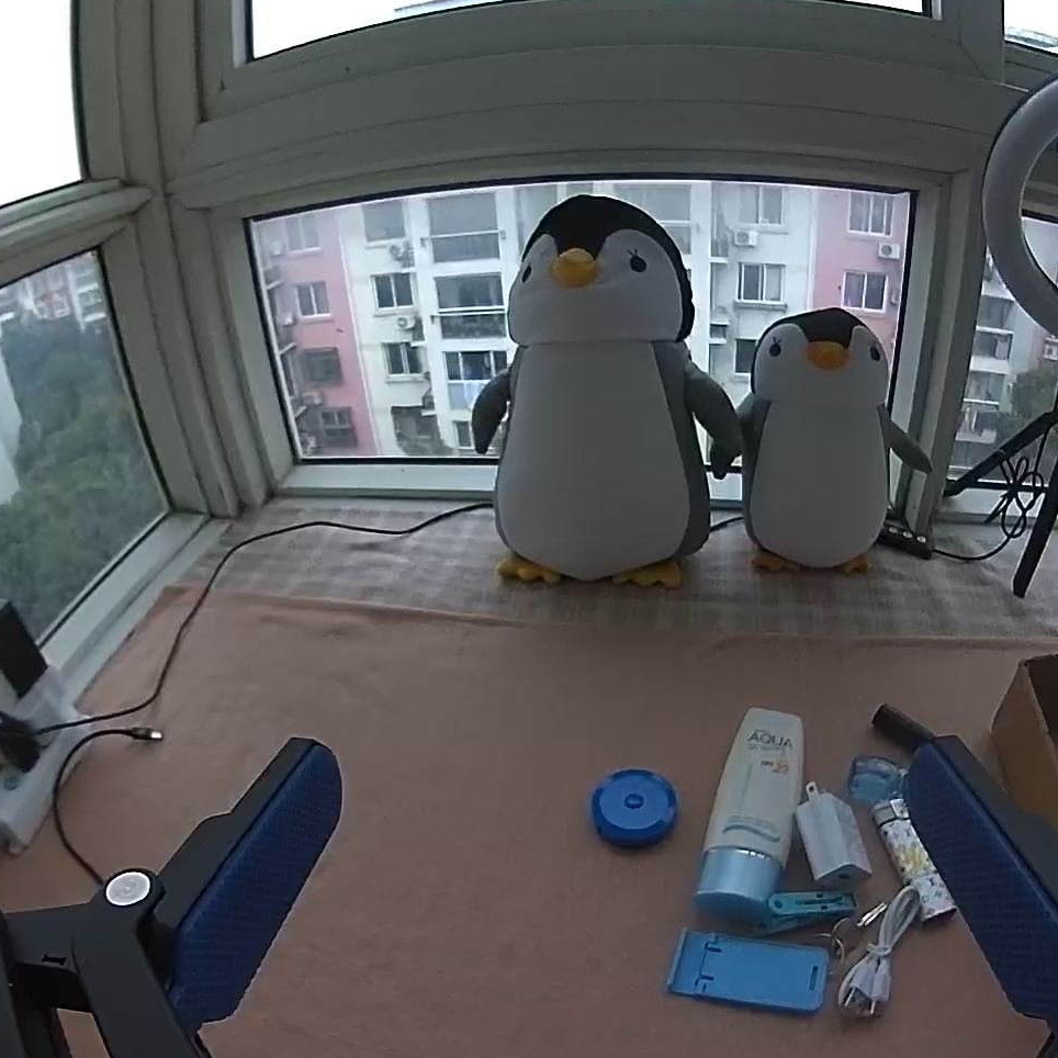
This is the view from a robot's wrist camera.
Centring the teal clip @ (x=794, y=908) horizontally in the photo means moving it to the left.
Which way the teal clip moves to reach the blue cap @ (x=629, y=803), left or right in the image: left.
